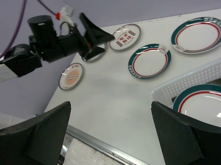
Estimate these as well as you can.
For this image, is the camera closer to the spot at pixel (178,49) or not, when compared with the red-motif plate at (125,36)? (yes/no)
yes

Out of the orange-motif plate at (71,76) and the spot at pixel (102,149), which is closer in?
the spot at pixel (102,149)

How far away does the spot at pixel (147,56) sit from the point where this was shot?
64.2 centimeters

Please tell me the depth of the spot at pixel (23,69) as seen from the camera.
34.6 centimeters

does the spot at pixel (46,13) sit further than 140 centimeters away from the lens
(yes/no)
no

Which is closer to where the photo was taken from, the spot at pixel (186,13) or the spot at pixel (130,145)?
the spot at pixel (130,145)

How far would I have to move to get from the red-motif plate at (125,36) to the orange-motif plate at (71,76) in a straight line?
41.7 centimeters

What is the distance between the spot at pixel (46,13) and the spot at pixel (147,56), measured point to point?
66.7 centimeters

